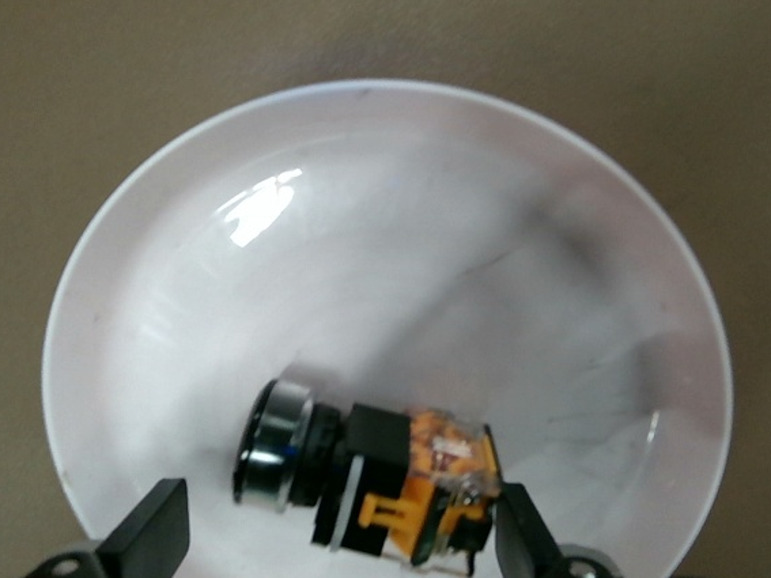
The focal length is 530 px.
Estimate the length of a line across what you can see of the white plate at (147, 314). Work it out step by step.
Actual span ≈ 17.6 cm
Opposite edges: (44, 354), (729, 354)
Span in the image = 729 − 44 = 685 px
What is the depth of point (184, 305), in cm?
15.4
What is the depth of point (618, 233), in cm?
13.3
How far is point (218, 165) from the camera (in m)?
0.13
